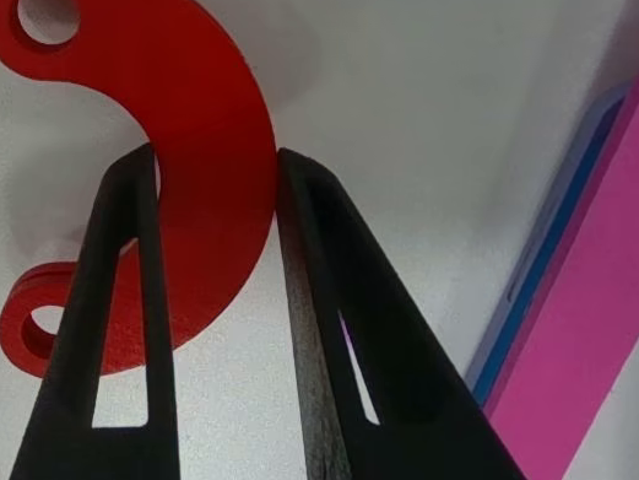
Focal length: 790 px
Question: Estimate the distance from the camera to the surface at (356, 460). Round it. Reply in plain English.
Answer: Measured from the camera, the surface at (356, 460) is 3 in away.

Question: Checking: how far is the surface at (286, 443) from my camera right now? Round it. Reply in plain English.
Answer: Along the camera's viewing axis, the surface at (286, 443) is 7 in out.

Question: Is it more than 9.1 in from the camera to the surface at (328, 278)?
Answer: no

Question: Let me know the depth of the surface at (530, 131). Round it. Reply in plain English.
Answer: Looking through the camera, the surface at (530, 131) is about 6 in away.

